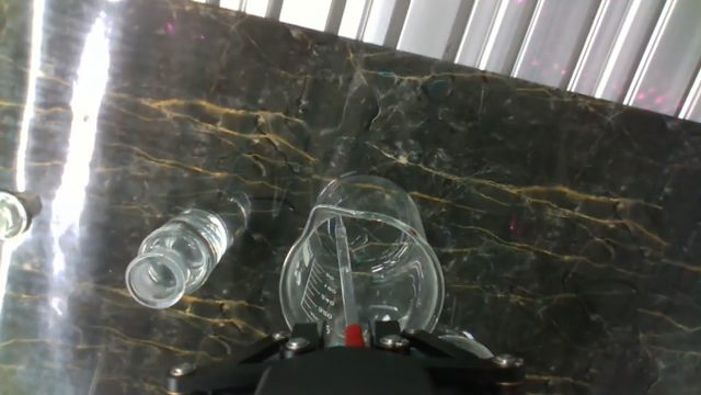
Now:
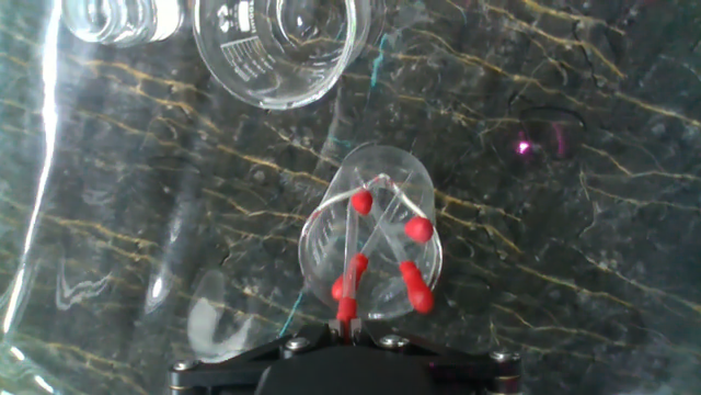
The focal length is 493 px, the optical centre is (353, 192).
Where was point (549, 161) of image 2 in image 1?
[609, 328]
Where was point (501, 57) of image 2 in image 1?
[548, 240]
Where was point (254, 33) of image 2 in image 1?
[312, 257]
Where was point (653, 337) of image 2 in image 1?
out of view
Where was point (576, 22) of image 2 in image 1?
[615, 203]
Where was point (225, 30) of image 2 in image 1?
[299, 282]
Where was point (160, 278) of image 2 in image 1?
out of view
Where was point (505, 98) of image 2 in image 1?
[558, 276]
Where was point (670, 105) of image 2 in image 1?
out of view
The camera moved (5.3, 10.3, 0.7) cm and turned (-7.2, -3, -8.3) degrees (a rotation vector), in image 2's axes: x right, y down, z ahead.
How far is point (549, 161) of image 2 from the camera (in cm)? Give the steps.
Same point in image 1: (609, 328)
Lens distortion: small
Without the rotation = (609, 328) rotated by (7.2, 3, 8.3) degrees = (616, 303)
Disparity in y = 303 - 161 = 142 px
Pixels from centre = 303 - 192 = 111 px
Depth = (focal length · move down - pixels from centre · move ahead) / disparity = (493 · 10.3 - 111 · 0.7) / 142 = (5077.9 - 77.7) / 142 = 5000.2 / 142 = 35.2 cm
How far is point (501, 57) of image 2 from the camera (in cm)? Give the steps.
Same point in image 1: (548, 240)
Lens distortion: small
Without the rotation = (548, 240) rotated by (7.2, 3, 8.3) degrees = (572, 208)
Disparity in y = 208 - 57 = 151 px
Pixels from centre = 208 - 192 = 16 px
Depth = (focal length · move down - pixels from centre · move ahead) / disparity = (493 · 10.3 - 16 · 0.7) / 151 = (5077.9 - 11.2) / 151 = 5066.7 / 151 = 33.6 cm
